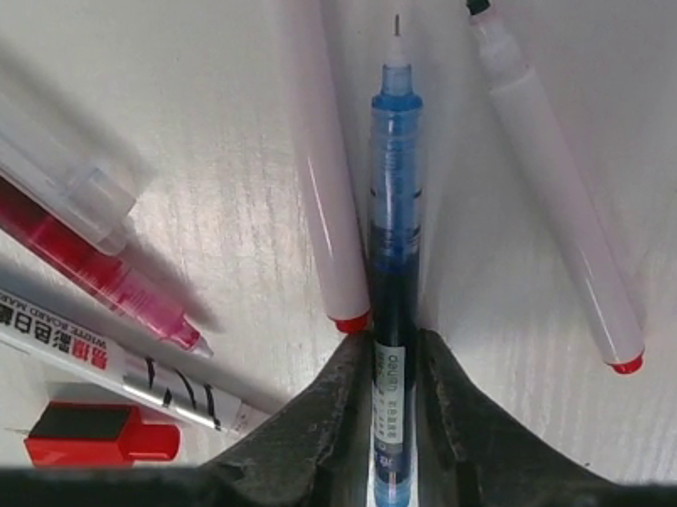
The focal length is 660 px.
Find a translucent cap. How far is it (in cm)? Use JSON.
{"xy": [53, 162], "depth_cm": 12.2}
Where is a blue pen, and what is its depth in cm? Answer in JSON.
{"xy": [398, 106], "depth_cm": 11.3}
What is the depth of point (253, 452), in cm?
8.2
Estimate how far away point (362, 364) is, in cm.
12.4
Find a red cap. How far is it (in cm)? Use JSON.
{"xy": [76, 435], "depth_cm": 15.5}
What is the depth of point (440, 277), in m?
0.139
